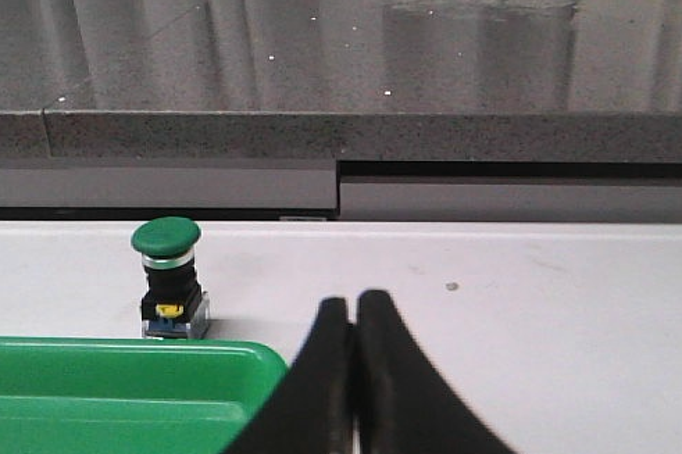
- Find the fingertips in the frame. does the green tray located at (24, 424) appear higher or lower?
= Lower
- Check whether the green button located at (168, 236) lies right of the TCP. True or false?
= False
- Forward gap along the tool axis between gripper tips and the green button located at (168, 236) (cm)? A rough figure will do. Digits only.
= 25
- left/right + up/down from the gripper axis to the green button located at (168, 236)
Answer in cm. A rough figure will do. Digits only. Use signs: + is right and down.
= (-11, 11)
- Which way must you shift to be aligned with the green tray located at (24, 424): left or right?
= left
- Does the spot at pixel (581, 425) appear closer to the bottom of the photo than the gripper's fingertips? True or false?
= True
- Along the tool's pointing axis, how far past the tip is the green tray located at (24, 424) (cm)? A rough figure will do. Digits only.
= 19
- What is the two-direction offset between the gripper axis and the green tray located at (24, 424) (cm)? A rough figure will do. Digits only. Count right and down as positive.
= (-17, 19)
